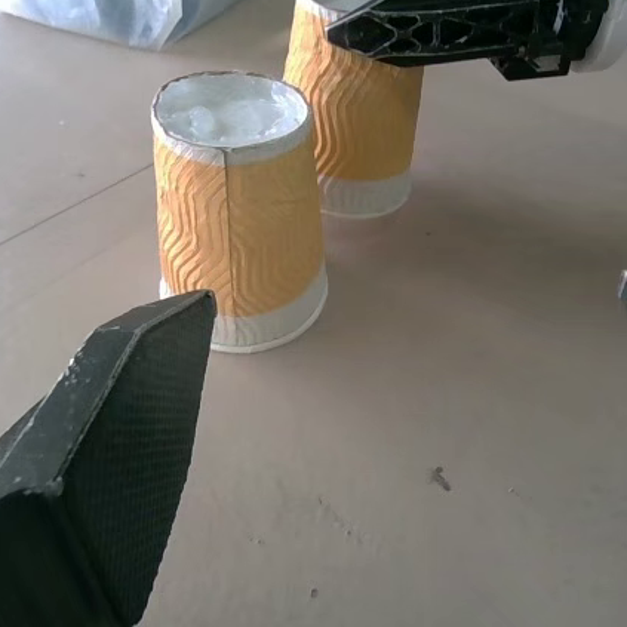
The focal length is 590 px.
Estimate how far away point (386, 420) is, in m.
0.215
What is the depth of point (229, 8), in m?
0.497
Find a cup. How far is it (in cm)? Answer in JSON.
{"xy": [236, 175], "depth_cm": 19.3}
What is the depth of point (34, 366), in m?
0.219
